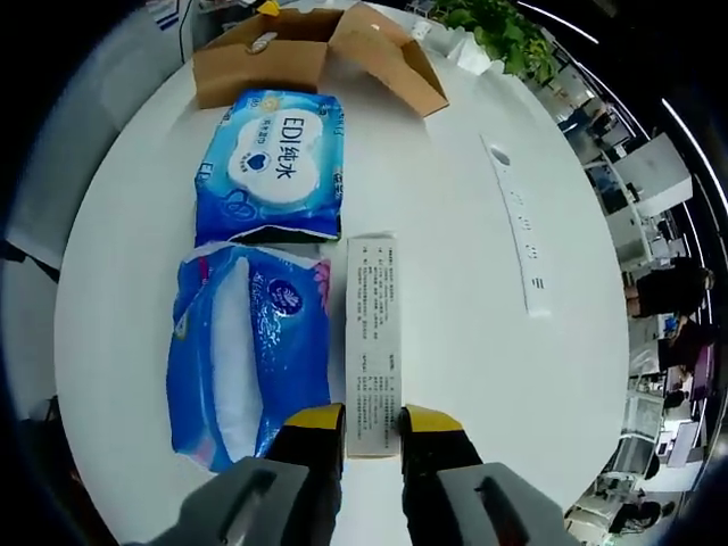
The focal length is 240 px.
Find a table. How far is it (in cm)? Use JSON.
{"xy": [456, 284], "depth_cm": 21.4}
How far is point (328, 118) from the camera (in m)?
0.173
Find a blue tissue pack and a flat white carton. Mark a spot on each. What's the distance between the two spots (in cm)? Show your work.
Blue tissue pack: at (245, 347), depth ~ 10.0 cm
Flat white carton: at (373, 324), depth ~ 11.6 cm
Gap across the image ~ 6.1 cm
Depth gap = 11.6 - 10.0 = 1.6 cm
Distance = sqrt(gap across the image**2 + depth gap**2) = sqrt(6.1**2 + 1.6**2) = 6.3 cm
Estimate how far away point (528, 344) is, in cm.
23.1
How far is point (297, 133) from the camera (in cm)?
16.0
